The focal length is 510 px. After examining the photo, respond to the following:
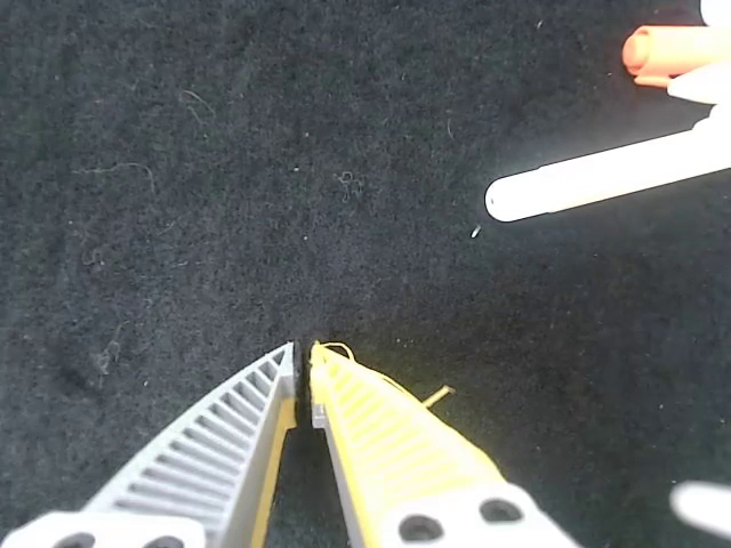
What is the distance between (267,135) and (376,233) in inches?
1.79

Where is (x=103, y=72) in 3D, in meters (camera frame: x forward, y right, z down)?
(0.160, -0.081, -0.062)

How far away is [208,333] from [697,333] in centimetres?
14.9

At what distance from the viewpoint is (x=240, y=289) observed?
0.157m

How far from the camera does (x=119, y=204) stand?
0.157m

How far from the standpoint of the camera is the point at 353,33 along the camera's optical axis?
0.163 meters

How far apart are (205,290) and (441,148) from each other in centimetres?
8.5

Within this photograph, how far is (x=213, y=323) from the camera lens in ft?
0.511

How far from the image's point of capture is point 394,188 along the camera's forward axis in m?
0.160

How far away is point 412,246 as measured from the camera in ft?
0.521

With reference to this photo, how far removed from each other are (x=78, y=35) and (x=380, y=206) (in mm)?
108

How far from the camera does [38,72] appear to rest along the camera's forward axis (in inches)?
6.24

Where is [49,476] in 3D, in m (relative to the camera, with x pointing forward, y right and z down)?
(0.150, -0.091, 0.059)

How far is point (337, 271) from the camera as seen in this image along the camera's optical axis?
0.158m
